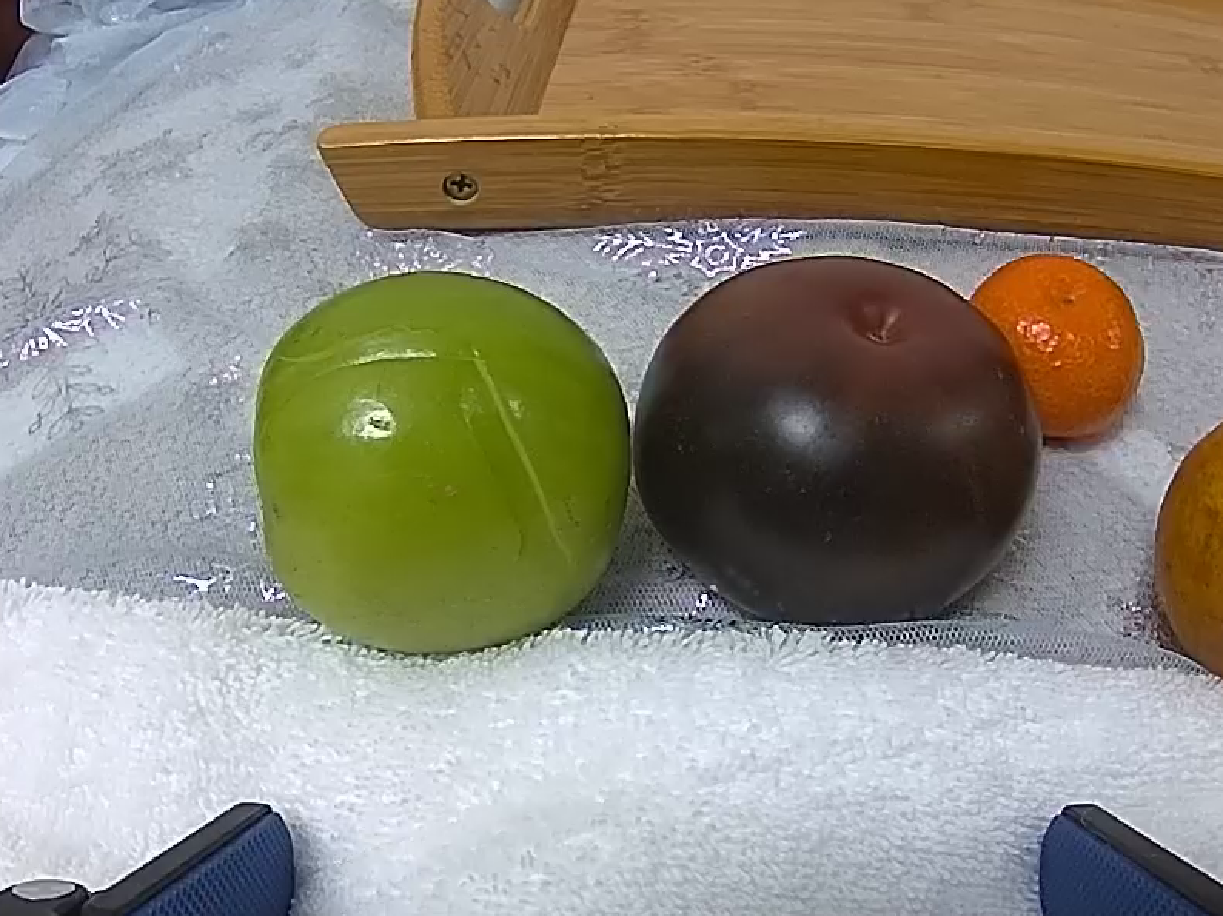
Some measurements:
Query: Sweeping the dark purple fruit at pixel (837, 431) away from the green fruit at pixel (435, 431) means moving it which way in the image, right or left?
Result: Right
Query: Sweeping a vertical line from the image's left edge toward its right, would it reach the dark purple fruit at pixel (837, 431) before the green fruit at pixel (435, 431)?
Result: No
